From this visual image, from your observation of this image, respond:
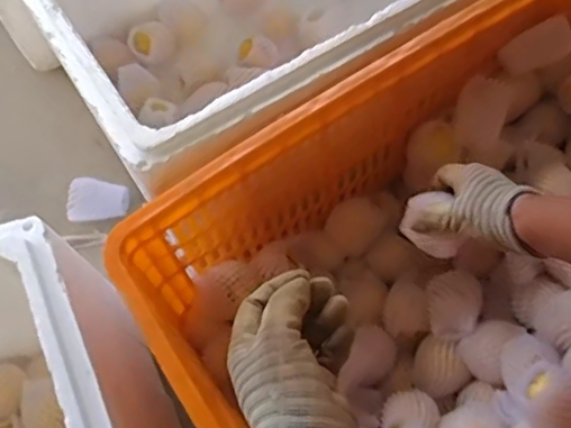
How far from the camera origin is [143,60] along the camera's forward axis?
38.86 inches

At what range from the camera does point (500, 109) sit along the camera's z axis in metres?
0.763

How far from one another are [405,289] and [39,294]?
38.1 cm

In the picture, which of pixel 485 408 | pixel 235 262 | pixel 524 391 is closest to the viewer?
pixel 524 391

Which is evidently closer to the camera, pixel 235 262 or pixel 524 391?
pixel 524 391

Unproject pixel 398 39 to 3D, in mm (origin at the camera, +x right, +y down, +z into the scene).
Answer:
(116, -177, 675)

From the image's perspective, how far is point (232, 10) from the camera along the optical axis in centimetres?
105.4

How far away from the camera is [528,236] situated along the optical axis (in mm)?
556

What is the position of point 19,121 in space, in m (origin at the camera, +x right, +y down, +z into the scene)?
(-0.385, -0.135, 0.993)

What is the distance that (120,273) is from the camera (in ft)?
1.935

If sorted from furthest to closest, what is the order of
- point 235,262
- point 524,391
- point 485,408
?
point 235,262 > point 485,408 > point 524,391

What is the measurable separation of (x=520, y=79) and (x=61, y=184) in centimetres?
63.5

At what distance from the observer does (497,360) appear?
2.182ft

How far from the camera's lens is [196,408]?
536 millimetres

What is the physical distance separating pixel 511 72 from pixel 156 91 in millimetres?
502

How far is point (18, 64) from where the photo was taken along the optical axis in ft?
3.421

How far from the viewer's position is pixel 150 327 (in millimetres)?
560

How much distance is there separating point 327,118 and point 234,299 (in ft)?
0.728

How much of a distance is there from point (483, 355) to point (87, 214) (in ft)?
1.856

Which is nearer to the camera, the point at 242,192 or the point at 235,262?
the point at 242,192

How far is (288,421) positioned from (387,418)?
34.1 centimetres

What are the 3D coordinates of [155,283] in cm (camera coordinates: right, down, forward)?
(-12.9, 6.9, 68.0)

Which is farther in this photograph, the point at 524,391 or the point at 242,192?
the point at 242,192
